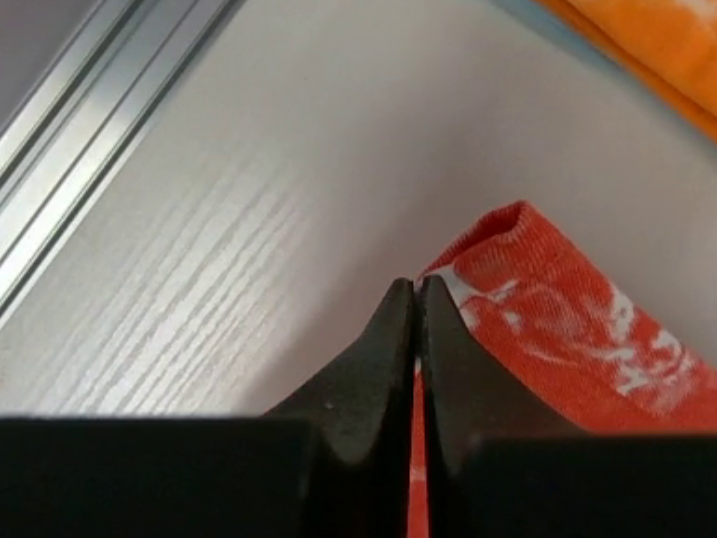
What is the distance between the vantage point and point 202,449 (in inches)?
1.39

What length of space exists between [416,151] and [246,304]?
86 millimetres

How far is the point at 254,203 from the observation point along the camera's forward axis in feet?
0.904

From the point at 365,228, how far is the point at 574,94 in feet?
0.322

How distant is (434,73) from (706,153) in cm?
11.6

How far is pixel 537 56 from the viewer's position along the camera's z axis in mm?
277

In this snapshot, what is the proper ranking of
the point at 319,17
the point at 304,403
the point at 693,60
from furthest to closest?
the point at 319,17
the point at 693,60
the point at 304,403

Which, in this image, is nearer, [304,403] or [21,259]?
[304,403]

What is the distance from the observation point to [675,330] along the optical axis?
28.8 centimetres

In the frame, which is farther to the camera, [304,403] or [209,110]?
[209,110]

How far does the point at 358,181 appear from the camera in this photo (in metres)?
0.277

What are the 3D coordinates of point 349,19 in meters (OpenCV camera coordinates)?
(-0.004, -0.095, 0.272)

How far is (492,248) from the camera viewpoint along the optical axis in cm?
18.0

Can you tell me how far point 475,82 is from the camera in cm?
27.6

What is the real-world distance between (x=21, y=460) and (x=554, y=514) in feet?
0.080

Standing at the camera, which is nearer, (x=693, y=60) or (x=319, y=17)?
(x=693, y=60)

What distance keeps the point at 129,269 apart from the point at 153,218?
0.066 ft

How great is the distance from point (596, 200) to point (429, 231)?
6.8 centimetres

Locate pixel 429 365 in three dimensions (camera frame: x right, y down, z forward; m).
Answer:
(0.010, 0.013, 0.098)

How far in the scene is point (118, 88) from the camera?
273 millimetres

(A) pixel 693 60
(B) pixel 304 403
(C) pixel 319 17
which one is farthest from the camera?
(C) pixel 319 17

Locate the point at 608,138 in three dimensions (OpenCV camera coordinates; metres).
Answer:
(0.099, -0.052, 0.281)

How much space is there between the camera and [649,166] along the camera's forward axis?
0.282 m
